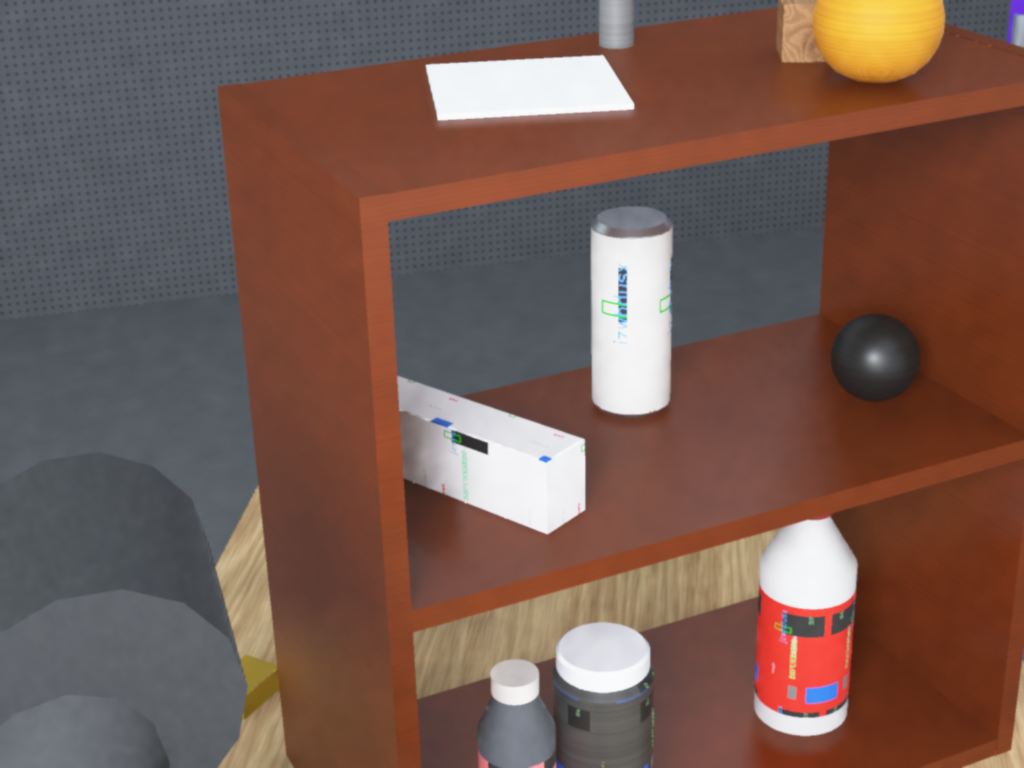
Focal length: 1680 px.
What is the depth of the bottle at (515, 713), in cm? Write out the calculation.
Physical size ~ 4.1 cm
Opposite edges: (483, 713), (549, 713)
Apparent size = 549 - 483 = 66 px
Distance = focal length * physical size / apparent size = 1680 * 4.1 / 66 = 104.4 cm
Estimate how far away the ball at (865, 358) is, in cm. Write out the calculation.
Physical size ~ 5.9 cm
Opposite edges: (830, 358), (920, 358)
Apparent size = 920 - 830 = 90 px
Distance = focal length * physical size / apparent size = 1680 * 5.9 / 90 = 110.1 cm
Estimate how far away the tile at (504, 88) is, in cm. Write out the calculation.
Physical size ~ 10.9 cm
Opposite edges: (432, 92), (618, 82)
Apparent size = sqrt((618 - 432)**2 + (92 - 82)**2) = 186 px
Distance = focal length * physical size / apparent size = 1680 * 10.9 / 186 = 98.5 cm
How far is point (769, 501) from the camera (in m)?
1.020
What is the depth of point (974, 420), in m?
1.111
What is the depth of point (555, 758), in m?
1.067
